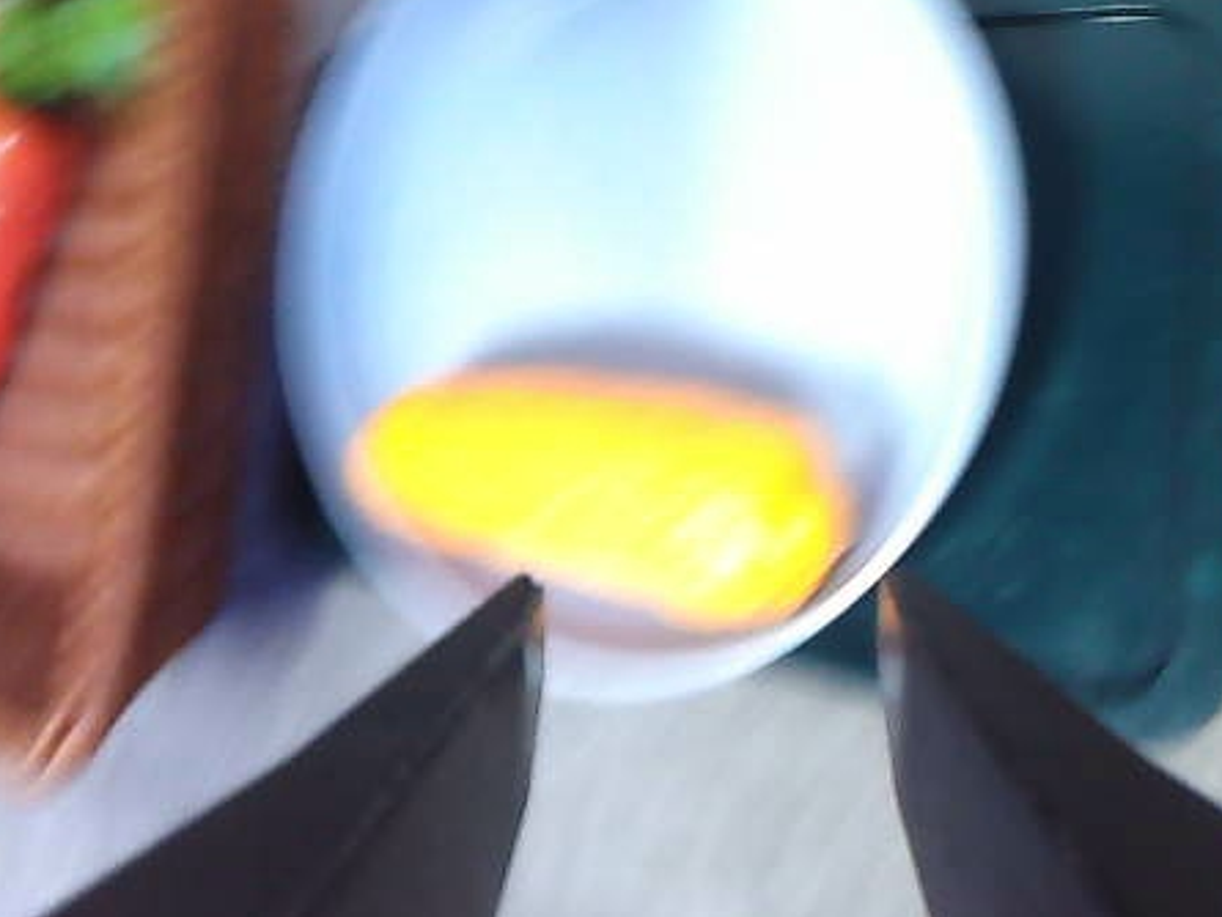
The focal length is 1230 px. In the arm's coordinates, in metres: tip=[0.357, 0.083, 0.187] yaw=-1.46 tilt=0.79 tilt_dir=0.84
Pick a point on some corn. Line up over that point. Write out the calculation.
Corn: pixel (676, 498)
Going straight down, the gripper lands at: (1133, 590)
Gap right in the picture ≈ -0.077 m
Gap up in the picture ≈ 0.017 m
Picture right, in the arm's axes = (cos(yaw), sin(yaw)) = (cos(-1.46), sin(-1.46)) = (0.111, -0.994)
Picture up, in the arm's axes = (-sin(yaw), cos(yaw)) = (0.994, 0.111)
Move = gap right · picture right + gap up · picture up = -0.077 · (0.111, -0.994) + 0.017 · (0.994, 0.111) = (0.008, 0.078) m
Goal = tip + move = (0.357, 0.083) + (0.008, 0.078) = (0.365, 0.161) m
Distance to move = √(0.008² + 0.078²) = 0.078 m
Lined up before moving (within 0.02 m)? 0.078 ≥ 0.02, so no
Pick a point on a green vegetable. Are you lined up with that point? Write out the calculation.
Green vegetable: pixel (72, 28)
Going straight down, the gripper lands at: (1133, 590)
Gap right in the picture ≈ -0.286 m
Gap up in the picture ≈ 0.159 m
Picture right, in the arm's axes = (cos(yaw), sin(yaw)) = (cos(-1.46), sin(-1.46)) = (0.111, -0.994)
Picture up, in the arm's axes = (-sin(yaw), cos(yaw)) = (0.994, 0.111)
Move = gap right · picture right + gap up · picture up = -0.286 · (0.111, -0.994) + 0.159 · (0.994, 0.111) = (0.126, 0.302) m
Goal = tip + move = (0.357, 0.083) + (0.126, 0.302) = (0.483, 0.385) m
Distance to move = √(0.126² + 0.302²) = 0.327 m
Lined up (within 0.02 m)? 0.327 ≥ 0.02, so no
